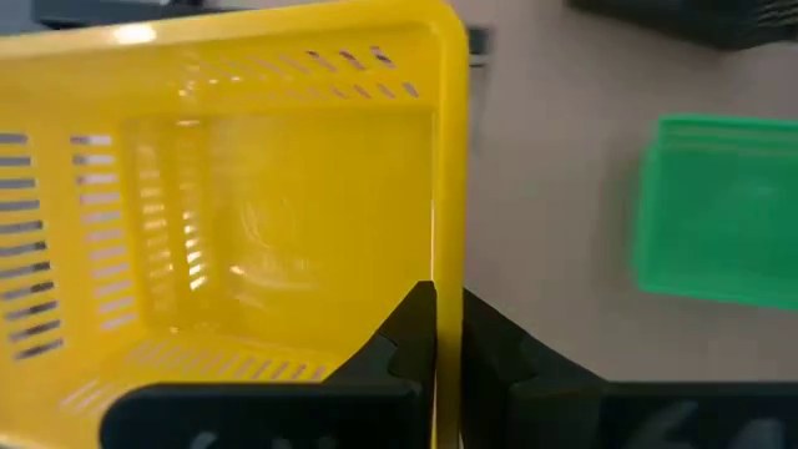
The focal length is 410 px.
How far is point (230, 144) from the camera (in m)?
0.197
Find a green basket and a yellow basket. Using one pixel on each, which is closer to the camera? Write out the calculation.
Green basket: pixel (716, 232), depth ≈ 30.4 cm
Yellow basket: pixel (233, 144), depth ≈ 19.7 cm
Compare the depths: 19.7 < 30.4
Closer to the camera: yellow basket
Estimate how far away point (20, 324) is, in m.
0.174
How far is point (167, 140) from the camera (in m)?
0.206
